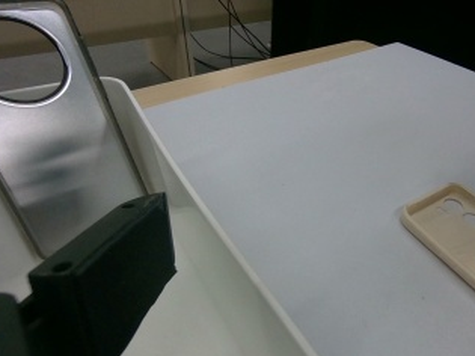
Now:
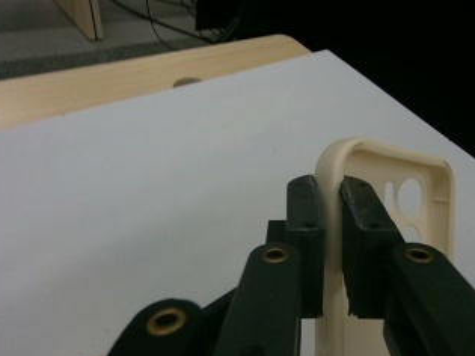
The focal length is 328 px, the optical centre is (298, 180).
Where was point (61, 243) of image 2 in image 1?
[238, 146]
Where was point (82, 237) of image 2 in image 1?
[250, 144]
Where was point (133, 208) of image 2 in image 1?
[277, 131]
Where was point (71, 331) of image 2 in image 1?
[257, 185]
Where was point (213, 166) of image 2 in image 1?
[324, 110]
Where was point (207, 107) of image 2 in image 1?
[311, 79]
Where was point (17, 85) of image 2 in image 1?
[185, 78]
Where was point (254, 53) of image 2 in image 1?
[335, 52]
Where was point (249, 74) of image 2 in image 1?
[337, 60]
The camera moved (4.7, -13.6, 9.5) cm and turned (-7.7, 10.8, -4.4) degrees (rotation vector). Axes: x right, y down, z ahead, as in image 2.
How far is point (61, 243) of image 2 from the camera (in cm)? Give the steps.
Match in image 1: (238, 146)
Lens distortion: small
With the camera's turn undone = (238, 146) rotated by (7.7, -10.8, 4.4) degrees = (173, 90)
Disparity in y = 90 - 243 = -153 px
Pixels from centre = 90 - 180 = -90 px
Depth = (focal length * move down - pixels from centre * move ahead) / disparity = (328 * (-13.6) - (-90) * 9.5) / (-153) = (-4460.8 - (-855)) / (-153) = -3605.8 / (-153) = 23.6 cm
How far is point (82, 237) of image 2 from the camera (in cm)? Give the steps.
Match in image 1: (250, 144)
Lens distortion: small
With the camera's turn undone = (250, 144) rotated by (7.7, -10.8, 4.4) degrees = (187, 89)
Disparity in y = 89 - 237 = -148 px
Pixels from centre = 89 - 180 = -91 px
Depth = (focal length * move down - pixels from centre * move ahead) / disparity = (328 * (-13.6) - (-91) * 9.5) / (-148) = (-4460.8 - (-864.5)) / (-148) = -3596.3 / (-148) = 24.3 cm
